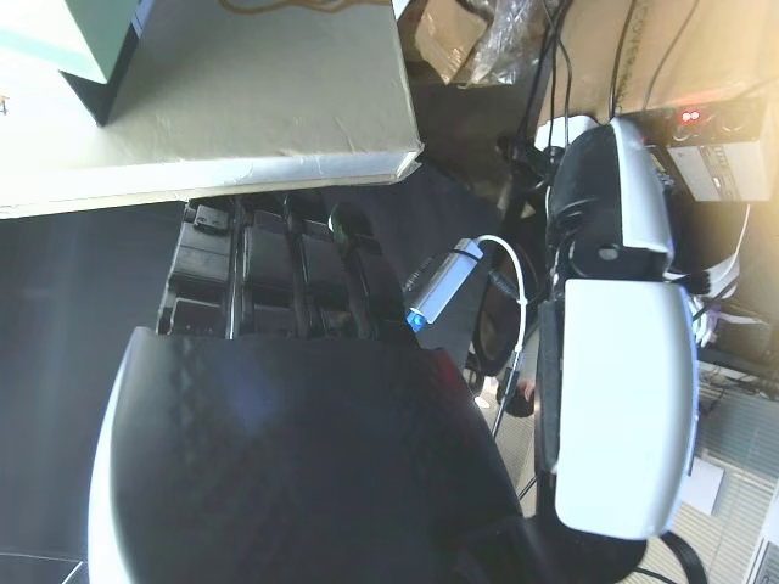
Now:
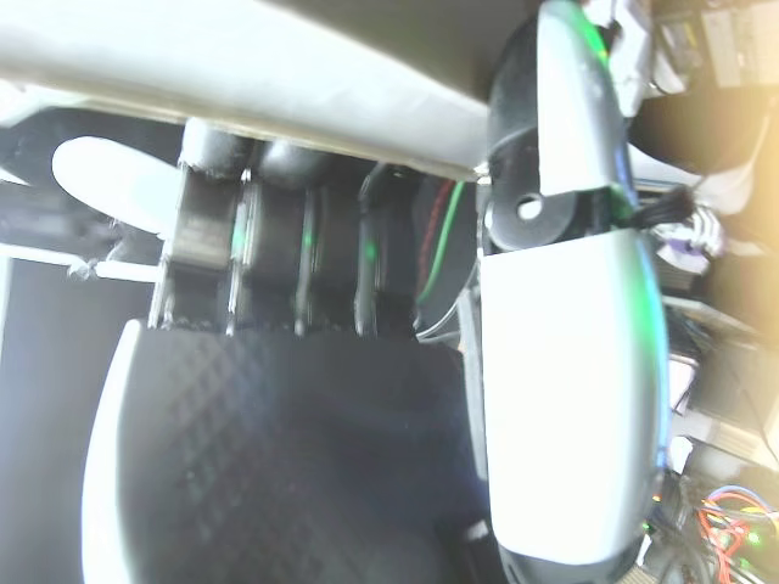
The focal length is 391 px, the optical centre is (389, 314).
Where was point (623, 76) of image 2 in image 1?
hidden
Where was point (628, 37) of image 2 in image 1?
hidden
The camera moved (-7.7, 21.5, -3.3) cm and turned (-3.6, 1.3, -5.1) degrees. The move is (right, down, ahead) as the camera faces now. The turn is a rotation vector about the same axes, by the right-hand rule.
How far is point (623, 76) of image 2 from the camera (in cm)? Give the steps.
Match in image 1: hidden, so can't triangulate
Estimated depth: about 64.3 cm
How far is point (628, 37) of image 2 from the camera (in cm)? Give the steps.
Match in image 1: hidden, so can't triangulate
Estimated depth: about 60.7 cm
